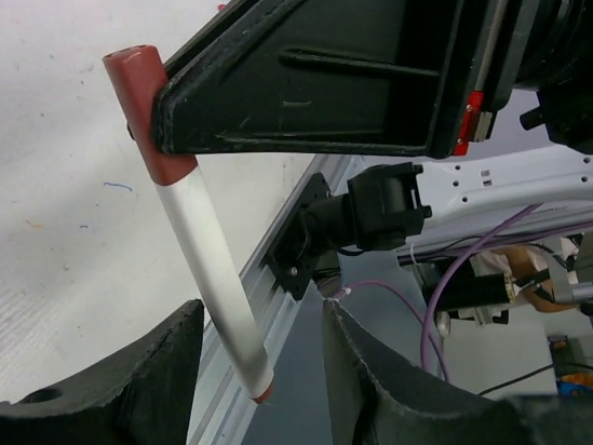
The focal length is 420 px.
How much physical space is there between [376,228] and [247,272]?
0.142m

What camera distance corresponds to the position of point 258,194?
0.471m

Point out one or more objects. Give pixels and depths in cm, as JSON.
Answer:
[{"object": "red cap", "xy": [143, 110], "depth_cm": 9.2}]

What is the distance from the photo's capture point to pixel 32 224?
25.0 centimetres

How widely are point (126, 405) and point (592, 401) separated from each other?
0.063 metres

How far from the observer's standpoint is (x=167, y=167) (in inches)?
3.92

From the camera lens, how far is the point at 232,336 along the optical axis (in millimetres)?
129

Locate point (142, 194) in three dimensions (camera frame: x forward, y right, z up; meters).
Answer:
(0.329, -0.121, 0.021)

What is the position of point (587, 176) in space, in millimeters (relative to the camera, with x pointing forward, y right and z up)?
(401, 276, 44)

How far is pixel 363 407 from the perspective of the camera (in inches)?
2.86

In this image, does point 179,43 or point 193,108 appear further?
point 179,43

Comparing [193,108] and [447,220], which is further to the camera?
[447,220]

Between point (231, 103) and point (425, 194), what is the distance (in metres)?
0.366

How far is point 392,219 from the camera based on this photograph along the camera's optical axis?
0.436 metres

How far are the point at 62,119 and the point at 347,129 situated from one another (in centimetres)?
24.5

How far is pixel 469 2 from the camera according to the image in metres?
0.113

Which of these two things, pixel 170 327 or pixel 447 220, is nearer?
pixel 170 327

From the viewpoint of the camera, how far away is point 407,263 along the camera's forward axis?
0.821m
